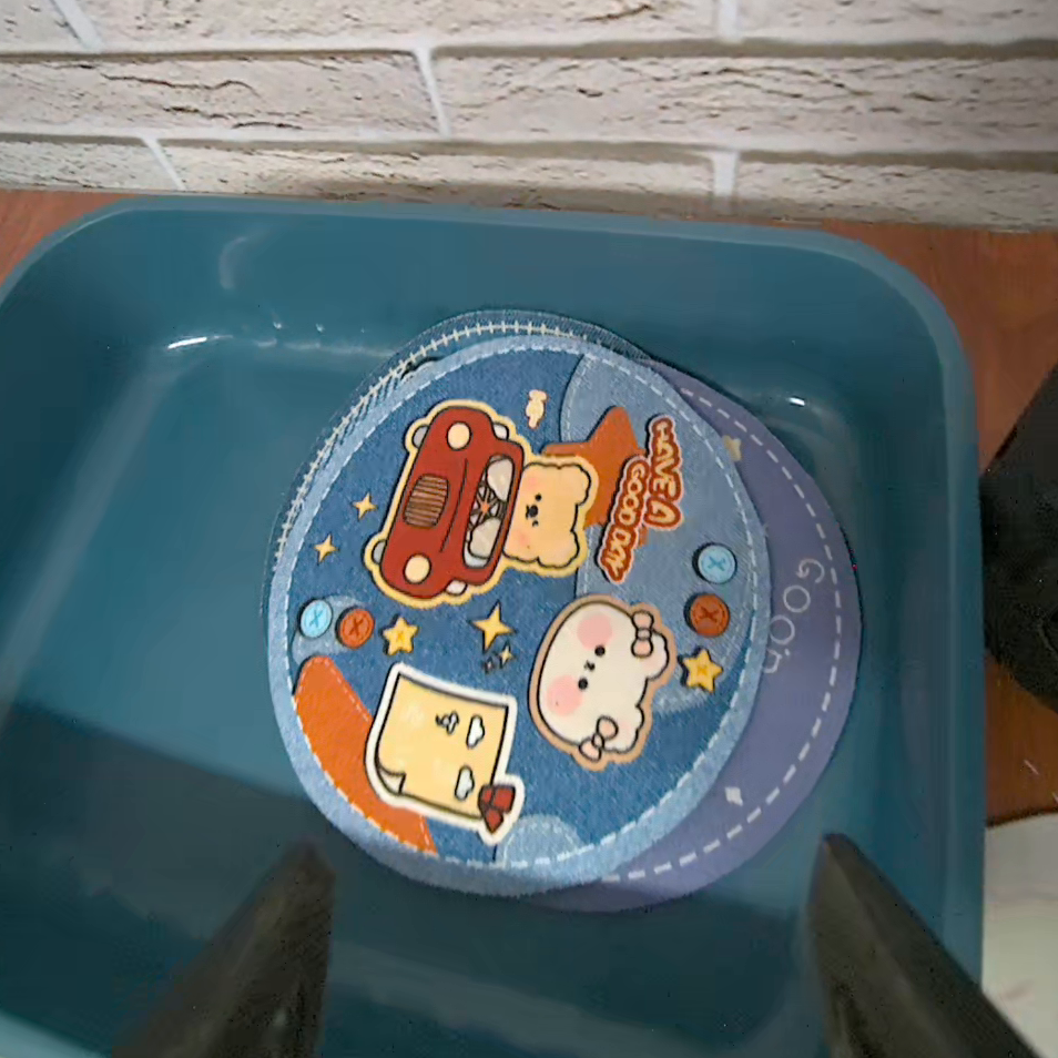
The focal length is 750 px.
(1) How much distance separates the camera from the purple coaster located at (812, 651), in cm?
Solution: I'd estimate 24.1 cm.
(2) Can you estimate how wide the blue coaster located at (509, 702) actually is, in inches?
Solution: Something like 7.3 in.
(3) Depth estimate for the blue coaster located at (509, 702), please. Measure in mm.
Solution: Roughly 241 mm from the viewpoint.
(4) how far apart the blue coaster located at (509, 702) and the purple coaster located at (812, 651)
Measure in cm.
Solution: ~9.9 cm
